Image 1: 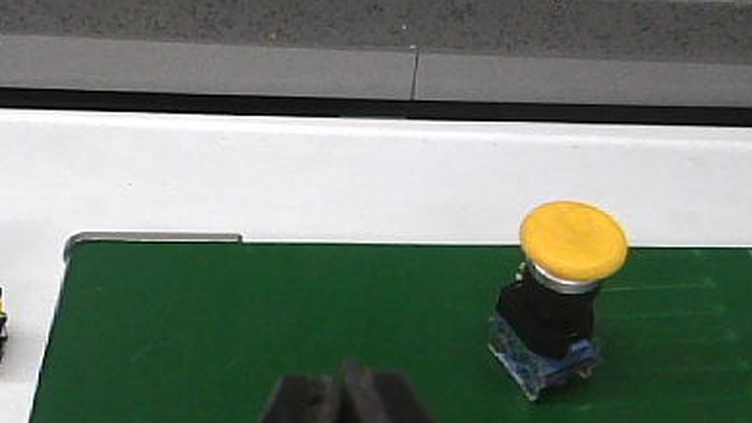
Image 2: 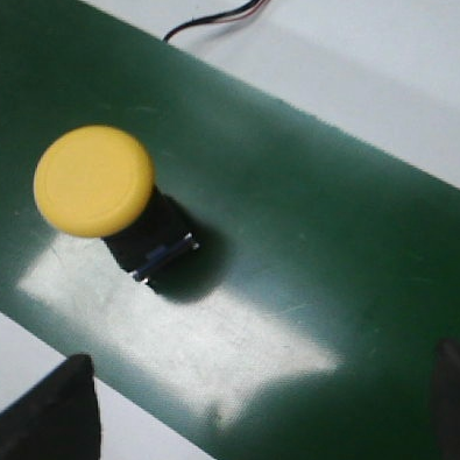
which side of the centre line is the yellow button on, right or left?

Left

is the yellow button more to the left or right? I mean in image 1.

Right

